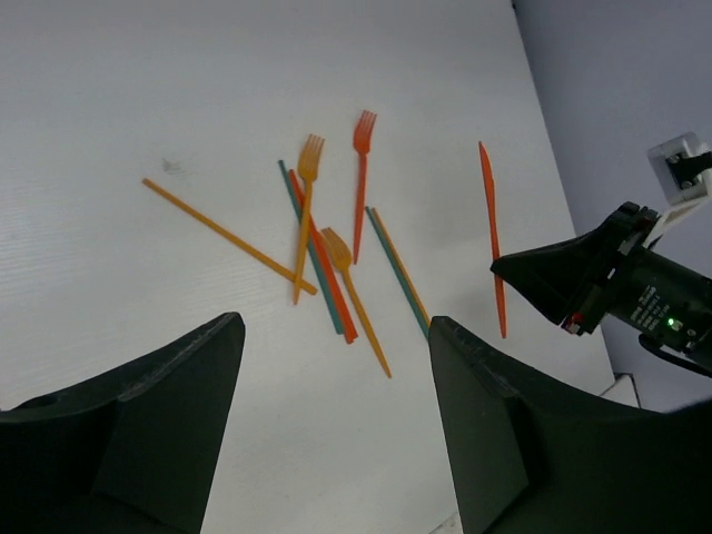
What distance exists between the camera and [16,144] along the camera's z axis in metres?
0.323

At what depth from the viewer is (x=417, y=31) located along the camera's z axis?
583mm

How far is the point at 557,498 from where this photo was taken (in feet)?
0.205

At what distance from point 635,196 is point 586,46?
0.253m

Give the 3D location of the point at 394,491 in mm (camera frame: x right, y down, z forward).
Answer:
(46, 232, 461)

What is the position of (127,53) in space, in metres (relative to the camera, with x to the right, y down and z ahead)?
(-0.196, -0.192, 0.375)

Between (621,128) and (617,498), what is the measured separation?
2.570ft

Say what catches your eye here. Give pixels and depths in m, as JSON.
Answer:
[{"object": "teal stick", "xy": [286, 179], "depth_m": 0.442}, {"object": "long orange stick", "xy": [228, 236], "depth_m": 0.399}, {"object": "orange fork", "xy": [306, 200], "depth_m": 0.442}, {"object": "red stick", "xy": [317, 238], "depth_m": 0.451}, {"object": "red fork", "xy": [362, 179], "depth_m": 0.493}]

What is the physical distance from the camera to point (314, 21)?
0.491 m

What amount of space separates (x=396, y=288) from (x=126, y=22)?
1.202ft

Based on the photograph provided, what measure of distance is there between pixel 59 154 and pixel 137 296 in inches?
4.96

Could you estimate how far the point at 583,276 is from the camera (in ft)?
1.086

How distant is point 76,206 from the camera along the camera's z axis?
1.111 feet

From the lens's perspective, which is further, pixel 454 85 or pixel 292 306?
pixel 454 85

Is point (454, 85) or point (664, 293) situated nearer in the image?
point (664, 293)

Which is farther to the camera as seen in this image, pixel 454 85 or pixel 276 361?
pixel 454 85

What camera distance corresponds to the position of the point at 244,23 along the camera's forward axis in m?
0.442

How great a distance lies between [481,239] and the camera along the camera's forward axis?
0.591m
